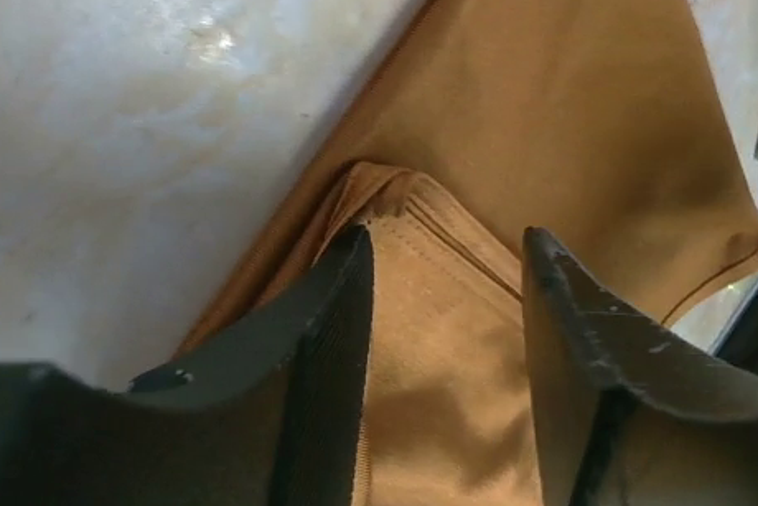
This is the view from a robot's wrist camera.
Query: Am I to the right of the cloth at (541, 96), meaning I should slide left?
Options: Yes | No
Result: No
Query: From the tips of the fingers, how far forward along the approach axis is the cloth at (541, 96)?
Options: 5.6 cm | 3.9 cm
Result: 5.6 cm
